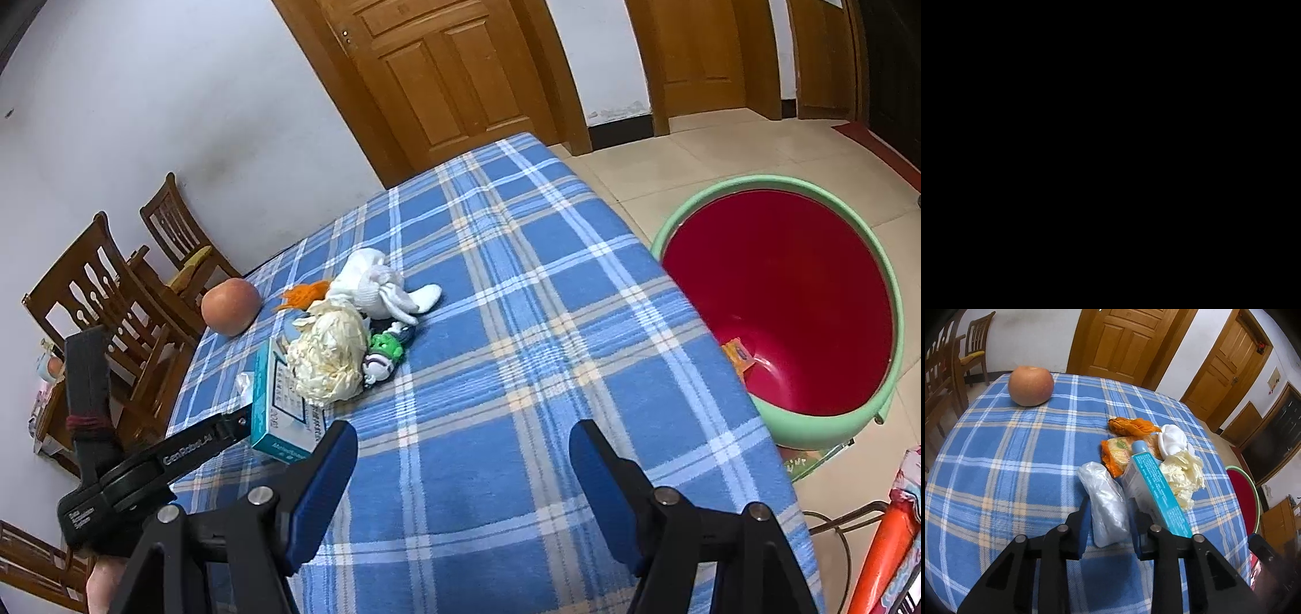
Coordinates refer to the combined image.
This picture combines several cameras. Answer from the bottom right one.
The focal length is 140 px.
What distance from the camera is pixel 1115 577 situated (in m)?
0.101

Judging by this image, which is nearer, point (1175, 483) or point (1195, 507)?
point (1175, 483)

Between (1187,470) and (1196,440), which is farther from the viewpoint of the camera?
(1196,440)

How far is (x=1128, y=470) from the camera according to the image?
13.6cm

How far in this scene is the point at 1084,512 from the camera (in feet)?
0.321

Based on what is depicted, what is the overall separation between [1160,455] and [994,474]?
203 mm

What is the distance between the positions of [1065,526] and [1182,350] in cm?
167.4

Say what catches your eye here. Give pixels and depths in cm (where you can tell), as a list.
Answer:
- blue plaid table [1007,461]: 13.3 cm
- white sock [1171,440]: 16.9 cm
- crumpled cream tissue [1182,478]: 13.0 cm
- apple [1030,385]: 15.7 cm
- orange snack wrapper [1119,454]: 15.8 cm
- crumpled clear plastic bag [1106,499]

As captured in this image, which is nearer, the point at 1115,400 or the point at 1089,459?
the point at 1089,459

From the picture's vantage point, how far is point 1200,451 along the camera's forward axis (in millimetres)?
259

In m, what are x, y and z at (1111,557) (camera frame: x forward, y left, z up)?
(0.112, 0.000, -0.085)

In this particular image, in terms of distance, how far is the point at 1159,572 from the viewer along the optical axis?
47 millimetres

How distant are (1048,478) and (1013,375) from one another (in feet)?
0.532

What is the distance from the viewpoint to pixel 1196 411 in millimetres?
1859

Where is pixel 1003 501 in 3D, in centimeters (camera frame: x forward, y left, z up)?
(10.9, 10.6, -3.7)

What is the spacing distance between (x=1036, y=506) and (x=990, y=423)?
0.493 feet

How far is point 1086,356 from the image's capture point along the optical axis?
49.69 inches

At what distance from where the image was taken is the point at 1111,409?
0.801ft
